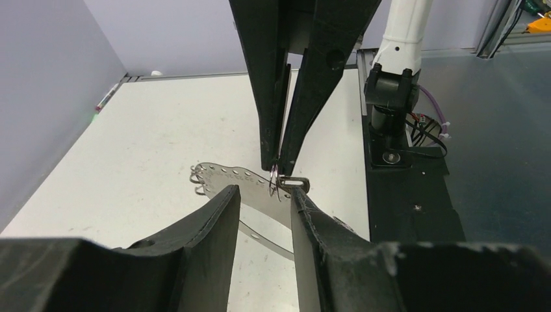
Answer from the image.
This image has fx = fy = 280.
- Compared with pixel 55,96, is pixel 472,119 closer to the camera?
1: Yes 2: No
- 1
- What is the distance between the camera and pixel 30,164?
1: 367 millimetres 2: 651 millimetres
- 2
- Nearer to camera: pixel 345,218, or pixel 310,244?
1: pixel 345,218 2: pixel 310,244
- 2
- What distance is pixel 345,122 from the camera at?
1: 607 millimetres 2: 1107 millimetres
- 1
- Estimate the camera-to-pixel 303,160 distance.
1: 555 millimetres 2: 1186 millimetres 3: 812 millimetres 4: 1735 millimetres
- 1
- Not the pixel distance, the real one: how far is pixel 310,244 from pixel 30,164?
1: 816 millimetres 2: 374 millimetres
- 1
